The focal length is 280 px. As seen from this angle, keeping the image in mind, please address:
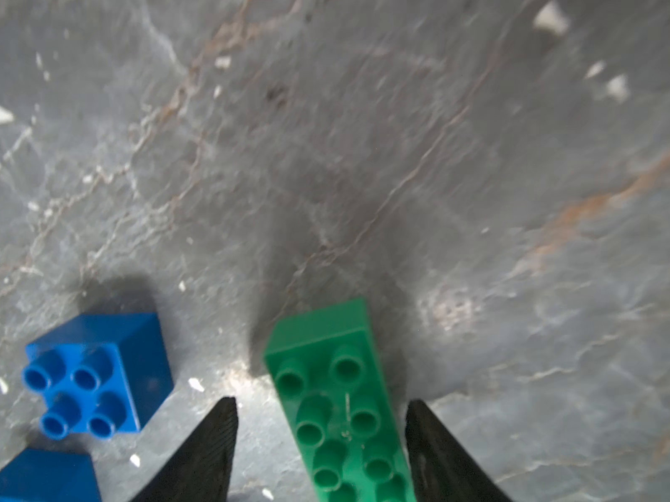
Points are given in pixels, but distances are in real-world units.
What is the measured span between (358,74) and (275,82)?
0.076 feet

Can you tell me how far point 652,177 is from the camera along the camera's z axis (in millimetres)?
81

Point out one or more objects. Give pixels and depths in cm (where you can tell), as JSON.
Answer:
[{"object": "long green brick", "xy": [328, 390]}, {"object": "blue brick", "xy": [98, 374], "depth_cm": 8.0}]

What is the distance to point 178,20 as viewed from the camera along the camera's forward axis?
0.076 m

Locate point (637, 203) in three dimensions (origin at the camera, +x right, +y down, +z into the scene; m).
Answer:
(0.085, -0.012, 0.083)

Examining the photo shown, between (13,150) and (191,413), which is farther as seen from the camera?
(191,413)

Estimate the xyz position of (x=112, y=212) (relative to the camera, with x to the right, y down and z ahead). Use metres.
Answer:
(-0.074, -0.012, 0.091)

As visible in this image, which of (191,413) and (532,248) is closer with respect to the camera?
(532,248)

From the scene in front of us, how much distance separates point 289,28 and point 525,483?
167 millimetres

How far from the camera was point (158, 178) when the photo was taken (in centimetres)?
8.7

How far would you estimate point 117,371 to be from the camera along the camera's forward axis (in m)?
0.084

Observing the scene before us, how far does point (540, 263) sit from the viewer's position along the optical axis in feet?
0.291

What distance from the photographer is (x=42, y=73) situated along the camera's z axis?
0.081 metres

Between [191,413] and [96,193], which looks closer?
[96,193]

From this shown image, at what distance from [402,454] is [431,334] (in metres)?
0.035

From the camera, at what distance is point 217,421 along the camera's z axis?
0.273 ft

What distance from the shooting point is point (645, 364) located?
95 millimetres

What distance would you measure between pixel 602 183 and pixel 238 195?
106 mm
